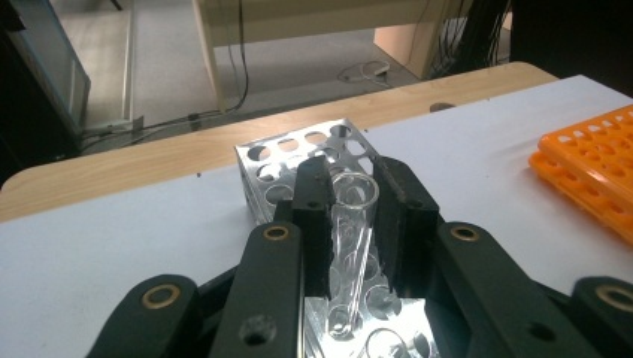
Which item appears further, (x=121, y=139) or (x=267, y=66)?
(x=267, y=66)

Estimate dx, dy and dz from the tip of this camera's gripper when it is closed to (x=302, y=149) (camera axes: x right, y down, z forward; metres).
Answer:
(-0.021, -0.025, 0.142)

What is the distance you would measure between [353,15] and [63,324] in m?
1.54

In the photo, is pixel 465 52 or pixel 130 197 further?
pixel 465 52

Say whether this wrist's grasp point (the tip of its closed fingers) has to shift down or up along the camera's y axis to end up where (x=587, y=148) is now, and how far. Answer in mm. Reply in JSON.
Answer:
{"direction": "up", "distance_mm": 31}

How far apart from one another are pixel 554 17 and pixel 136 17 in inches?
110.92

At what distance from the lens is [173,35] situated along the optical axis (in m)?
2.33

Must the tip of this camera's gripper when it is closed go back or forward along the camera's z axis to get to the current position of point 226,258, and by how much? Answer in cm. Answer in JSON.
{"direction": "forward", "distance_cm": 15.6}

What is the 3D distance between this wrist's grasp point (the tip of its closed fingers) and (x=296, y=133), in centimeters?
16.3

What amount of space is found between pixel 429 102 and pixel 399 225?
0.45 m

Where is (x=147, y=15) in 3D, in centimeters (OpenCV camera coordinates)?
(-137.7, -133.3, 261.8)

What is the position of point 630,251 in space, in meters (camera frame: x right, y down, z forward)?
(0.274, 0.063, 0.281)

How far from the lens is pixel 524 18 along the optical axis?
1.23 metres

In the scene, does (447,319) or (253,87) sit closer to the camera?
(447,319)

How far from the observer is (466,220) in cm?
30.1

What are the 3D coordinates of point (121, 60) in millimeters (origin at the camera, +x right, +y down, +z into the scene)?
(-1223, -748, 2023)

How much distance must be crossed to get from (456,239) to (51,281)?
30.4 cm

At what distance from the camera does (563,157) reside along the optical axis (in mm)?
300

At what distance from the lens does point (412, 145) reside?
37.8cm

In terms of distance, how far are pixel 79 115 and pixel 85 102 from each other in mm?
159

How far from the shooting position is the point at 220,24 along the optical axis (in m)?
1.32

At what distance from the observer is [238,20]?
1.32m

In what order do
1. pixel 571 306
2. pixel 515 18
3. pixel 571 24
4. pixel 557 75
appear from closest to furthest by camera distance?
pixel 571 306 → pixel 571 24 → pixel 557 75 → pixel 515 18

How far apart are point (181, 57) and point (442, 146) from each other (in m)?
2.10

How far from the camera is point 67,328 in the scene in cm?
22.5

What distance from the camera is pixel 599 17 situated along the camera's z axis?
988mm

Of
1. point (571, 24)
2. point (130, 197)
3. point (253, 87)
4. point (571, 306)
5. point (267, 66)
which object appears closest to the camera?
point (571, 306)
